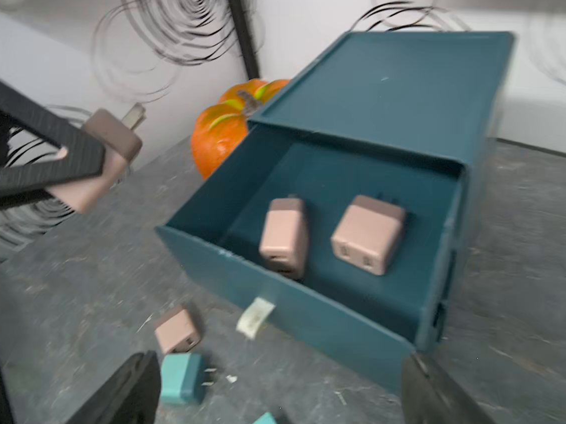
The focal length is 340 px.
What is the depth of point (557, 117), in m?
0.518
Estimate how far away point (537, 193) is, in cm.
45.9
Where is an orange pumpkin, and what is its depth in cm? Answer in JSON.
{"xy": [220, 131], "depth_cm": 51.1}
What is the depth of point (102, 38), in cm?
66.7
